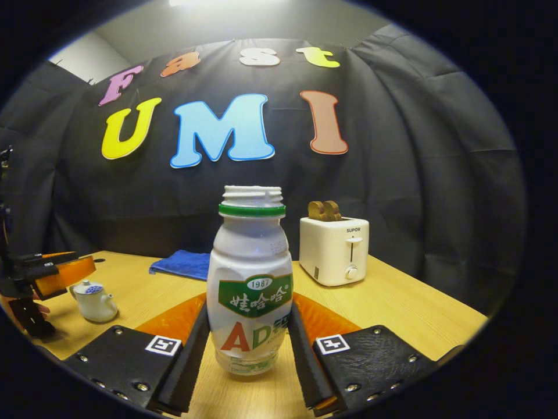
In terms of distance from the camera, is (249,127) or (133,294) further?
(249,127)

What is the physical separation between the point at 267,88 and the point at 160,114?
17.19 inches

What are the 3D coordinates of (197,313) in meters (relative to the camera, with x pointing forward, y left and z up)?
(0.091, 0.049, -0.076)

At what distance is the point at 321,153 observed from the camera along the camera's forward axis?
1.986ft

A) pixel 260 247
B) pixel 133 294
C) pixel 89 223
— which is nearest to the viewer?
pixel 260 247

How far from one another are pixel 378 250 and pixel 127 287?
81.5cm

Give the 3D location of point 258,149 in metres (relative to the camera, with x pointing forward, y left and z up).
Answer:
(0.569, 0.059, 0.219)

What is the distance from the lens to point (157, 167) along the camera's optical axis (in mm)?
534

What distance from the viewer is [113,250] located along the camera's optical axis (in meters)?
0.55

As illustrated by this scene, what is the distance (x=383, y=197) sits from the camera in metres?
0.61

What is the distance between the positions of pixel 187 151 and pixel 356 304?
68.0 cm

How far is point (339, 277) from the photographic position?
376 mm

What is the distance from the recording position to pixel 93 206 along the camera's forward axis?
0.51 meters

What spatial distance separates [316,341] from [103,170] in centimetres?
90.5

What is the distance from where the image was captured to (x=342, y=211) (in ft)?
2.03

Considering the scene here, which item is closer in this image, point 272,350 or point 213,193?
point 272,350

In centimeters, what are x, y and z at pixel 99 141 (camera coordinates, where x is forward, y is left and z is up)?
(48.4, 79.0, 37.2)

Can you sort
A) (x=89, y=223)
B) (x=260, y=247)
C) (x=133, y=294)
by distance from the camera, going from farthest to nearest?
(x=89, y=223)
(x=133, y=294)
(x=260, y=247)

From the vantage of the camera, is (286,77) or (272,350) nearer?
(272,350)

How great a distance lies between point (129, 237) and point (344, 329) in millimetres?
785

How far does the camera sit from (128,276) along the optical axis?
1.215ft

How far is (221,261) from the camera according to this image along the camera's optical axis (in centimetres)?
9.0

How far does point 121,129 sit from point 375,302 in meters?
1.07
